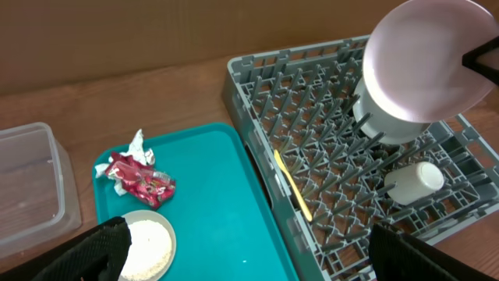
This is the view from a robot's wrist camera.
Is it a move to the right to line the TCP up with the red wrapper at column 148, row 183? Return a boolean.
false

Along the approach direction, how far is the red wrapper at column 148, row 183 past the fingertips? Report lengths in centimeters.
approximately 30 cm

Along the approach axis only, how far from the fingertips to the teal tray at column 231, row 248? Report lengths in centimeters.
approximately 26 cm

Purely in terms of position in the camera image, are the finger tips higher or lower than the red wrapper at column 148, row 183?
lower

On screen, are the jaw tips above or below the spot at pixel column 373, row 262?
above

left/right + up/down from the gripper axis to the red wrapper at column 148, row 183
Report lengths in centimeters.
left by 18 cm and down by 20 cm

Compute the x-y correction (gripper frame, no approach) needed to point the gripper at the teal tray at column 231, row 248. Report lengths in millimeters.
left by 35 mm and down by 313 mm

